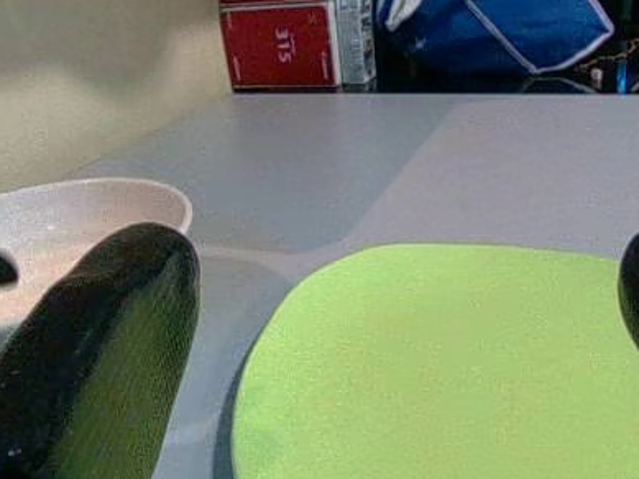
### Between the bowl located at x=50, y=223 and the plate located at x=496, y=420, which is nearer the lens? Return JSON.
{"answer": "plate"}

### Between pixel x=501, y=447 and pixel x=222, y=13, which is nearer the lens? Return JSON.
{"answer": "pixel x=501, y=447"}

### Between pixel x=239, y=269 and pixel x=173, y=95, which is nearer the lens? Return JSON.
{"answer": "pixel x=239, y=269"}

### Between pixel x=224, y=86 and pixel x=373, y=194, which is nearer the lens? Return JSON.
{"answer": "pixel x=373, y=194"}

### Depth estimate for pixel x=191, y=274, please. (Unit: cm) Return JSON.
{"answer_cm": 9.9}

